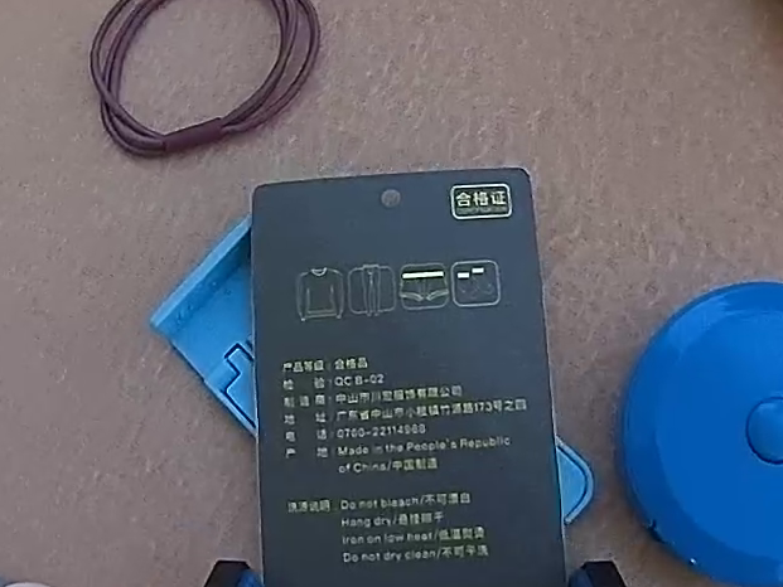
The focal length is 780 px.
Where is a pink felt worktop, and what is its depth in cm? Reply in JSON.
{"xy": [535, 37], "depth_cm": 14.5}
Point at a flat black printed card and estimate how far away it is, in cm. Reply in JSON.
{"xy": [409, 440], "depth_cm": 12.5}
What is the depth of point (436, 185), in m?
0.132
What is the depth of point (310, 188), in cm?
13.5
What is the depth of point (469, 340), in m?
0.127
